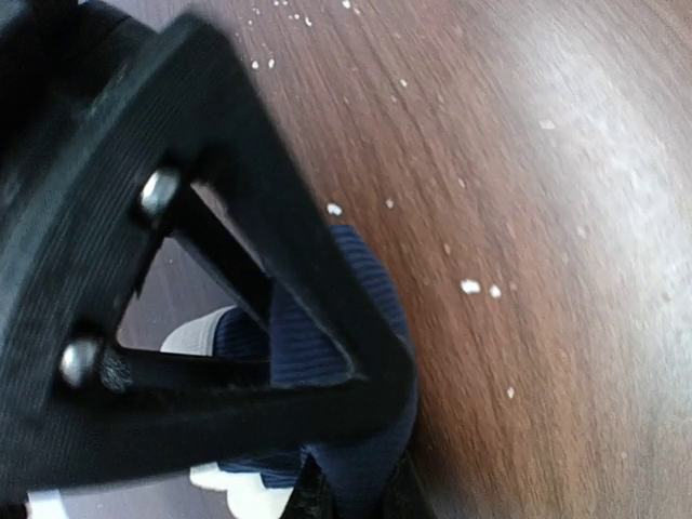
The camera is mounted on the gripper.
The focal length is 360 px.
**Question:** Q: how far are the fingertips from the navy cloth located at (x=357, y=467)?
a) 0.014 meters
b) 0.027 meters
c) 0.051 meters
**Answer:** b)

